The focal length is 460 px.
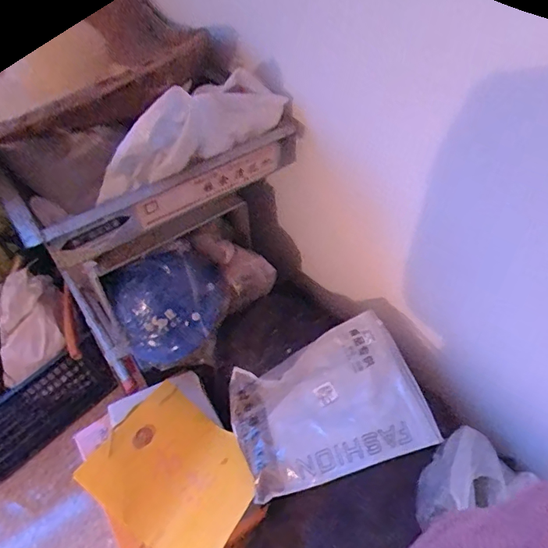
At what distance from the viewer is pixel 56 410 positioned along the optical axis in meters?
1.27

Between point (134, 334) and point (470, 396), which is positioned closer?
point (470, 396)

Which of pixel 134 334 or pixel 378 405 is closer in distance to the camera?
pixel 378 405

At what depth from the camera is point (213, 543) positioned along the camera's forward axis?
2.268 ft

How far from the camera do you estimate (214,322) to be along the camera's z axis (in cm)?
85.0

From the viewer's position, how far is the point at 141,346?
843 millimetres

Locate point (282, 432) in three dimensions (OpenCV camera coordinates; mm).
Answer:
(13, 237, 689)

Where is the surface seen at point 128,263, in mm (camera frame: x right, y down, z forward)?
(-249, -18, 785)

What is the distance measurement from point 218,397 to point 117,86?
57.1 centimetres

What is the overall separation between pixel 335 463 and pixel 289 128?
20.10 inches

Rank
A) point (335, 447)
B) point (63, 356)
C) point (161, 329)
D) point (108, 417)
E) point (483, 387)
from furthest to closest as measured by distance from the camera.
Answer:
1. point (63, 356)
2. point (108, 417)
3. point (161, 329)
4. point (483, 387)
5. point (335, 447)

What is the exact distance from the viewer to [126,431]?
29.68 inches

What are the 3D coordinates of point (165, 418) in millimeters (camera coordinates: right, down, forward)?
(-190, 251, 803)

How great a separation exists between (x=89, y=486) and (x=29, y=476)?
74.3 cm

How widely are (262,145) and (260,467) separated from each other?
1.604 ft

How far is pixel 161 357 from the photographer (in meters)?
0.84

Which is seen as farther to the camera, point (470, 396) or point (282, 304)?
point (282, 304)

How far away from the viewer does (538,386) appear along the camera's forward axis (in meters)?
0.71

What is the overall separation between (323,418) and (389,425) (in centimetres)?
9.8

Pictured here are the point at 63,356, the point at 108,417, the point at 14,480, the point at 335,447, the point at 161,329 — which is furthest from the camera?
the point at 14,480

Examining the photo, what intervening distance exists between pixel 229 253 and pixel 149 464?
0.40 m

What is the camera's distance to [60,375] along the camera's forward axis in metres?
1.20

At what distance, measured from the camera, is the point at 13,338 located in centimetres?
115.3
